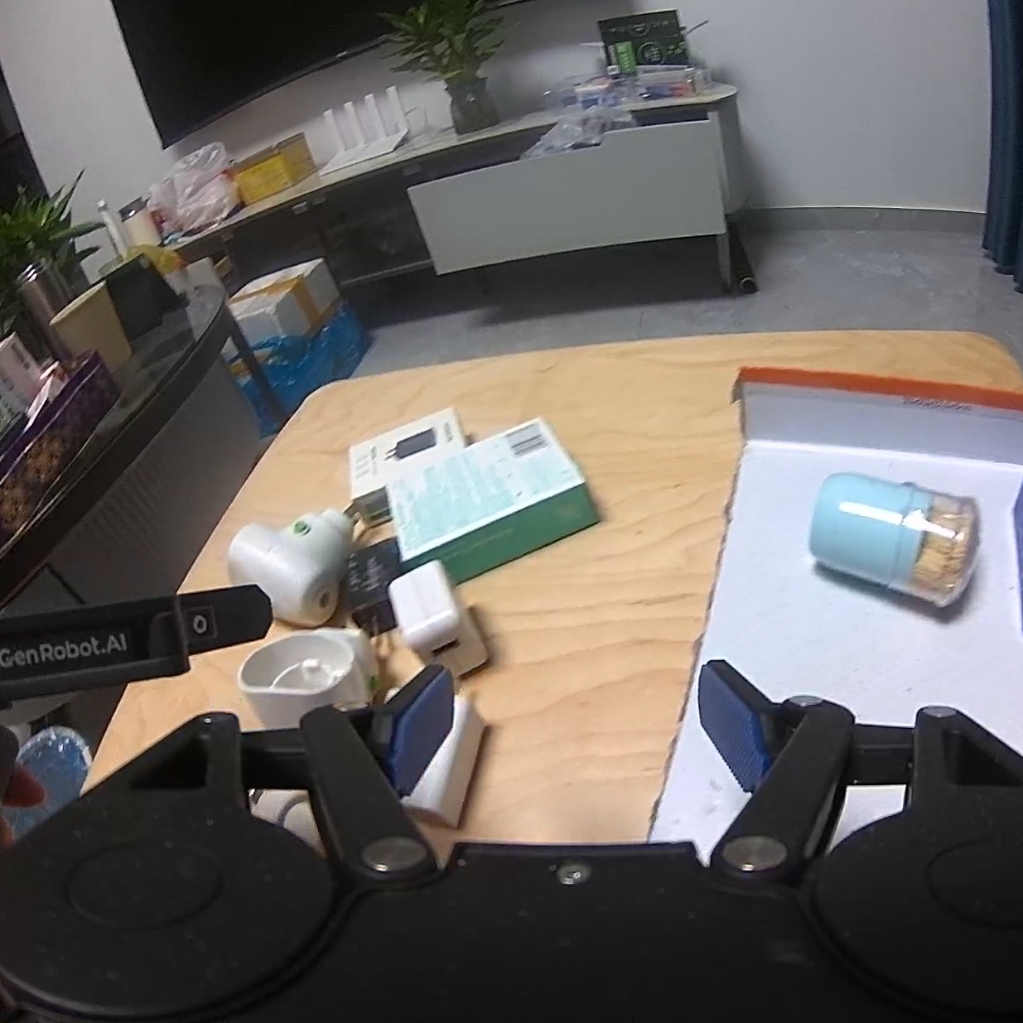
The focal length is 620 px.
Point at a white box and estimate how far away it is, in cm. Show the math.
Position in the image: (434, 437)
Endpoints: (350, 491), (466, 442)
Size in the image = √((466 − 350)² + (491 − 442)²) = 126 px
True size ≈ 7.7 cm
Distance from the camera = focal length × true size / size in the image = 620 × 7.7 / 126 = 37.9 cm
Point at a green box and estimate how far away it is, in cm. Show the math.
Position in the image: (512, 494)
Endpoints: (399, 543), (576, 465)
Size in the image = √((576 − 399)² + (543 − 465)²) = 193 px
True size ≈ 9.9 cm
Distance from the camera = focal length × true size / size in the image = 620 × 9.9 / 193 = 31.8 cm
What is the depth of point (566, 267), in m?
1.520
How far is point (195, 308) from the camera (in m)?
0.679
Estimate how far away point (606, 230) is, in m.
1.106
